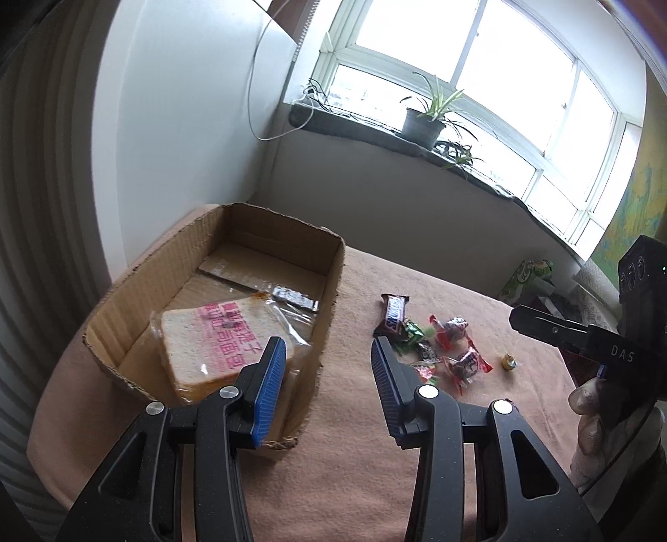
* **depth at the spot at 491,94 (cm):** 107
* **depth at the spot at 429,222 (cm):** 84
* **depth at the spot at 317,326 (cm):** 25
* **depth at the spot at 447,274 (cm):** 96
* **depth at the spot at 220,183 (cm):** 50
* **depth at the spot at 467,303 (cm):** 43
